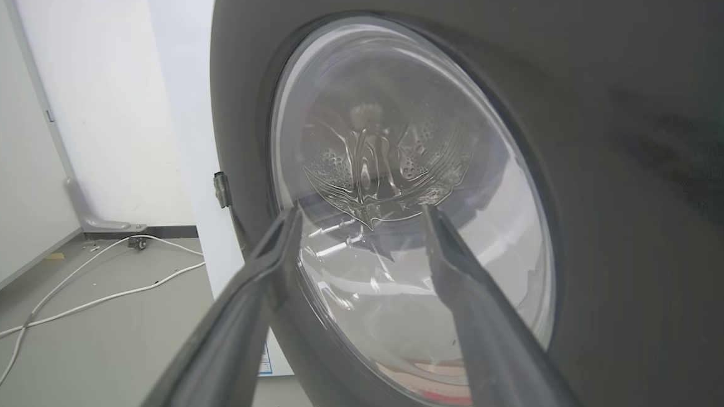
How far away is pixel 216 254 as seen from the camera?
1.577 ft

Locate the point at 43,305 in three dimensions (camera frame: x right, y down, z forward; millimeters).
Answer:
(-891, 286, 830)

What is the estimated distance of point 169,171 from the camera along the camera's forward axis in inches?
40.30

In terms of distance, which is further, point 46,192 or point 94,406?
point 46,192

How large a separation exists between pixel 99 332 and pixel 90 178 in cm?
55.9

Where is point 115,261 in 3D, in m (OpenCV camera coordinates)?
(-0.826, 0.194, 1.022)

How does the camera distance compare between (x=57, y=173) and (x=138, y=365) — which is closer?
(x=138, y=365)

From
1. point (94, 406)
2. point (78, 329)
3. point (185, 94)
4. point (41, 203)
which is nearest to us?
point (185, 94)

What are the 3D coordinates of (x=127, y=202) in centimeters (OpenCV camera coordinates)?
(-82.5, -0.4, 107.3)

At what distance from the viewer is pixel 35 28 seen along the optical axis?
2.645 feet

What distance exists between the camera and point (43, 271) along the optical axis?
37.67 inches

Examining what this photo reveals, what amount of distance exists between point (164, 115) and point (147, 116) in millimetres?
57

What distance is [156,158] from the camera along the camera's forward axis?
1.002 meters

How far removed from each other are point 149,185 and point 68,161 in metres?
0.264

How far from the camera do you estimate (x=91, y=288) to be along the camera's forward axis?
2.955ft

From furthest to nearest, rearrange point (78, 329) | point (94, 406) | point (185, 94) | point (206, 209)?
1. point (78, 329)
2. point (94, 406)
3. point (206, 209)
4. point (185, 94)

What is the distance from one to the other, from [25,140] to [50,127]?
96mm

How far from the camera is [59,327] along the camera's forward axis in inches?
30.04

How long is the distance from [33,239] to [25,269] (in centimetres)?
8.8

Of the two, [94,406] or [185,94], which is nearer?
[185,94]

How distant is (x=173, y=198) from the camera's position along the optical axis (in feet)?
3.513

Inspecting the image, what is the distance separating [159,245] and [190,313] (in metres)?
0.425

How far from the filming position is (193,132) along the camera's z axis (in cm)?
39.5
